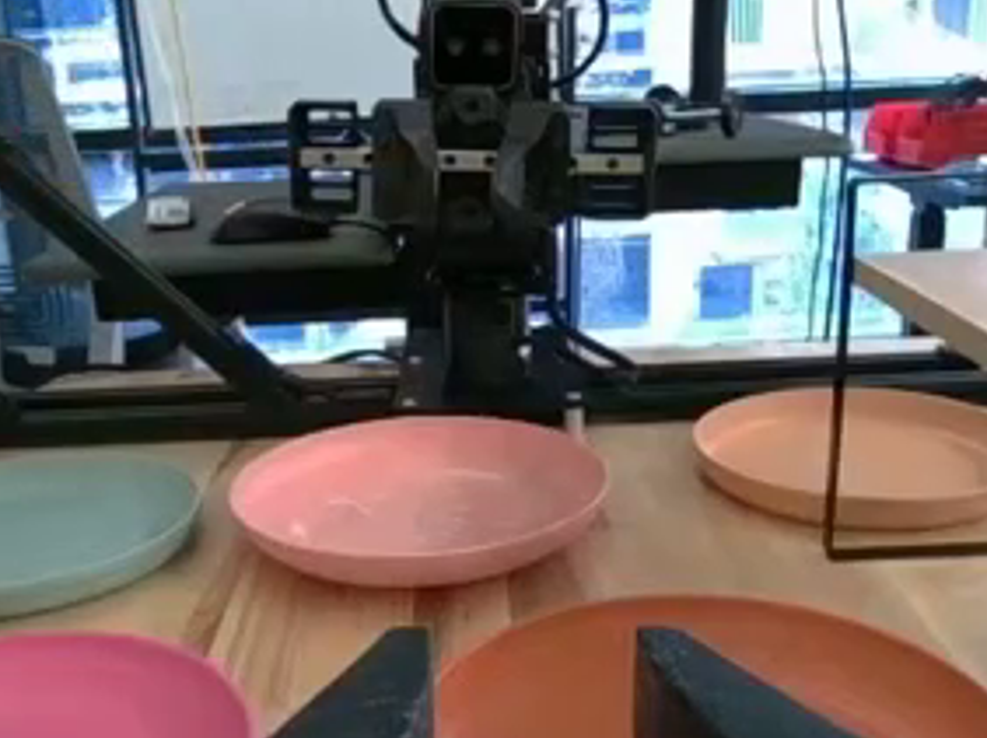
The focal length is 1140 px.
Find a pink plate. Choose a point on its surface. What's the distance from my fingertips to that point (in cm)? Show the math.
Where the fingertips would meet: pixel (545, 666), depth: about 10.9 cm
Pink plate: pixel (407, 505), depth: about 63.4 cm
Forward = object depth - fingertip depth = 63.4 - 10.9 = 52.5 cm
Right of the fingertips: about -2.6 cm
Down from the fingertips: about -0.1 cm
Straight-line distance = sqrt(forward^2 + right^2 + down^2) = sqrt(52.5^2 + (-2.6)^2 + (-0.1)^2) = 52.6 cm
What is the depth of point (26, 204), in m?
0.717
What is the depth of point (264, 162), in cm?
324.9
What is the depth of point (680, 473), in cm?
66.3
